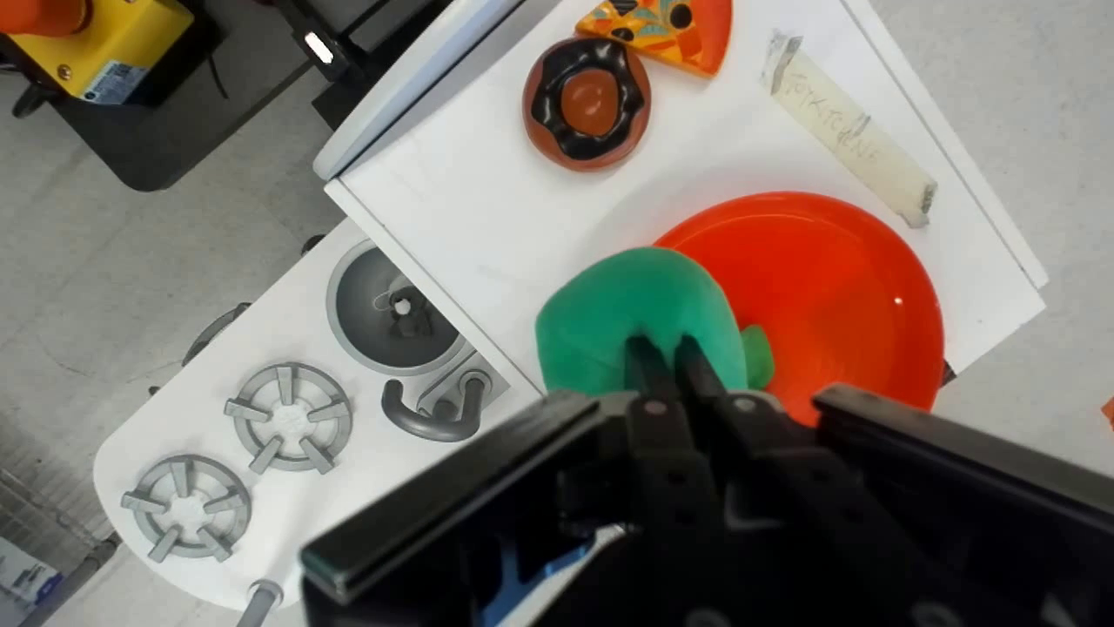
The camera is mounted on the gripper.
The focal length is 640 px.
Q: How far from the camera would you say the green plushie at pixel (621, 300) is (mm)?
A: 174 millimetres
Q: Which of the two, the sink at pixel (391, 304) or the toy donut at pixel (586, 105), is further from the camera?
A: the sink
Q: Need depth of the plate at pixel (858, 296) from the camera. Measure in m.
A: 0.337 metres
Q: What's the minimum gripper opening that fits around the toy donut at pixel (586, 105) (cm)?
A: 5.8 centimetres
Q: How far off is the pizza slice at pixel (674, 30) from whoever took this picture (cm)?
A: 28.7 centimetres
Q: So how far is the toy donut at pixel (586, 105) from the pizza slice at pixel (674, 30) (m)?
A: 0.052 metres
